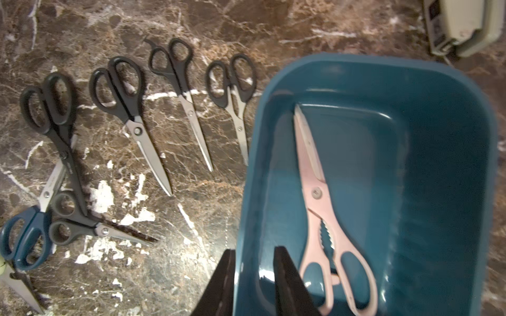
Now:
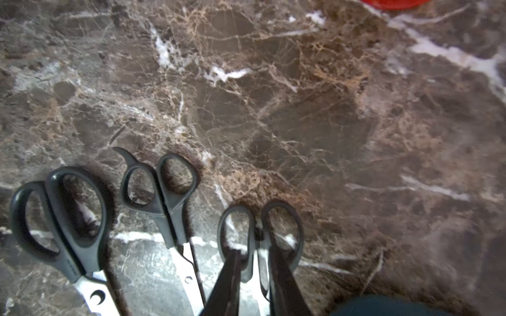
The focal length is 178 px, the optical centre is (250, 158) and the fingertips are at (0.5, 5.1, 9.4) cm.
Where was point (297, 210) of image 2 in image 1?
[251, 61]
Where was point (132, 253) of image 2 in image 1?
[157, 106]
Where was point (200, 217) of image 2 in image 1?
[195, 77]
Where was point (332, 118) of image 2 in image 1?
[266, 5]
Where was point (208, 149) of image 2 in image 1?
[196, 36]
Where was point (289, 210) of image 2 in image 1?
[247, 62]
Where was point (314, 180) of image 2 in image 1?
[259, 42]
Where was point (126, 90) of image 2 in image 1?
[148, 13]
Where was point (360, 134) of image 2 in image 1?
[284, 10]
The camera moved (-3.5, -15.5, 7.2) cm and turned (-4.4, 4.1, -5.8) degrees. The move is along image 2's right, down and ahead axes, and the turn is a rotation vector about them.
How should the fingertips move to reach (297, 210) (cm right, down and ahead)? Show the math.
In image 1: (251, 61)
Lens distortion: small, but non-square pixels can throw off triangulation
Estimated depth ≈ 12.6 cm
Right of the camera ≈ 3.3 cm
Down from the camera ≈ 3.5 cm
Offset = (right, down, depth) - fingertips = (3.3, 3.5, 12.6) - (0.5, 5.1, 9.4) = (2.8, -1.6, 3.2) cm
If I closed now, would that point be between the fingertips? no
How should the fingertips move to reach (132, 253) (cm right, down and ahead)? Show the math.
In image 1: (157, 106)
Lens distortion: small
Corrected for the turn = (157, 106) rotated by (4.4, -4.1, 5.8) degrees = (144, 78)
Disparity in y = 78 - 253 = -175 px
Pixels from centre = 78 - 158 = -80 px
Depth = (focal length * move down - pixels from centre * move ahead) / disparity = (178 * (-15.5) - (-80) * 7.2) / (-175) = (-2759 - (-576)) / (-175) = -2183 / (-175) = 12.5 cm
Right of the camera ≈ -8.3 cm
Down from the camera ≈ 6.3 cm
Offset = (right, down, depth) - fingertips = (-8.3, 6.3, 12.5) - (0.5, 5.1, 9.4) = (-8.8, 1.2, 3.1) cm
If I closed now, would that point be between the fingertips? no
